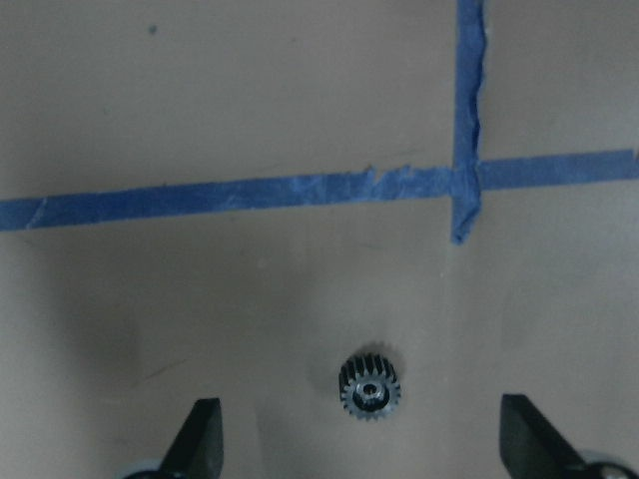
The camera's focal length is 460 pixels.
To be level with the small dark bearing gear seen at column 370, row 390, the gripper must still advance 9 mm.
